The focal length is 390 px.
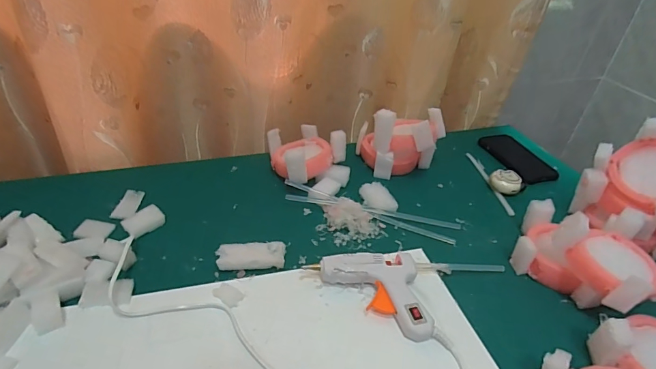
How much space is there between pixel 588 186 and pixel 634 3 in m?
0.654

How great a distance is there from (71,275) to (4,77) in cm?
40.3

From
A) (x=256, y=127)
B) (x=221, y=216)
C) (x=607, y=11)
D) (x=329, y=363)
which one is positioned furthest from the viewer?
(x=607, y=11)

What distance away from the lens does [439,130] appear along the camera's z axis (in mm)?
691

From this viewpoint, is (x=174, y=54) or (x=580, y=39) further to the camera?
(x=580, y=39)

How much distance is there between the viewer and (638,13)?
95.5 centimetres

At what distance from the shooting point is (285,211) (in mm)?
603

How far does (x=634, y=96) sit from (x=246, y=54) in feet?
3.151

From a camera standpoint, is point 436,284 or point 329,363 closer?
point 329,363

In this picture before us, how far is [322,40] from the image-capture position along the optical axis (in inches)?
29.13

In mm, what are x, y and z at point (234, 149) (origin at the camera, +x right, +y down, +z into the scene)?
(-195, -73, 815)

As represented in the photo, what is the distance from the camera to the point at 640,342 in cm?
44.1

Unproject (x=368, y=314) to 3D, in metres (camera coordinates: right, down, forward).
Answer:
(0.047, 0.150, 0.454)

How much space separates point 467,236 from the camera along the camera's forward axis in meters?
0.589

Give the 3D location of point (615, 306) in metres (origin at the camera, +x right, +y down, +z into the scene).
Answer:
(0.324, 0.138, 0.449)

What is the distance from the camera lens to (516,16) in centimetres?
76.4

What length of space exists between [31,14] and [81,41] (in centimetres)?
6.0

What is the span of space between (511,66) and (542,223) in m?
0.395

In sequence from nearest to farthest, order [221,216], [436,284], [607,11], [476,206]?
[436,284] → [221,216] → [476,206] → [607,11]

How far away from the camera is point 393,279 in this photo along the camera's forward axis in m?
0.470

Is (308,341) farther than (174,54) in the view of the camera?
No

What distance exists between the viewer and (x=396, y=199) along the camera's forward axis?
0.640 meters

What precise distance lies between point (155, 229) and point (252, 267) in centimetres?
15.9
